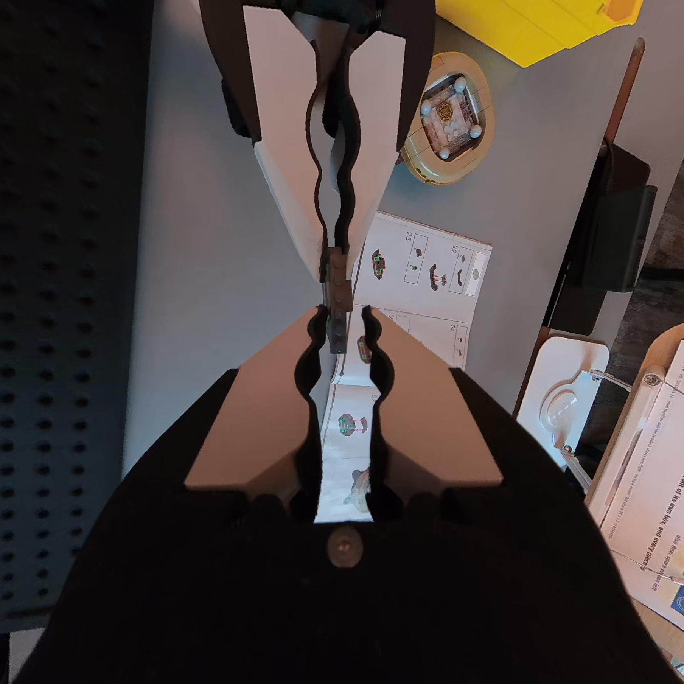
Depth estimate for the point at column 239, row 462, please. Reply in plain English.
It's 6.9 cm away.
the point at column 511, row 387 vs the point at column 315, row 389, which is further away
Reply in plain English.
The farther one is the point at column 511, row 387.
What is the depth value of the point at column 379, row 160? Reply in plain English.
Maybe 13.5 cm.
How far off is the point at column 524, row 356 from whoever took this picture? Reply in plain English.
44.1 cm, roughly.
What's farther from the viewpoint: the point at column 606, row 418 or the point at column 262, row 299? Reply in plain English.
The point at column 606, row 418 lies farther out.
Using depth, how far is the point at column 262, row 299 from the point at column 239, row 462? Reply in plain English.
Straight line: 25.3 cm.
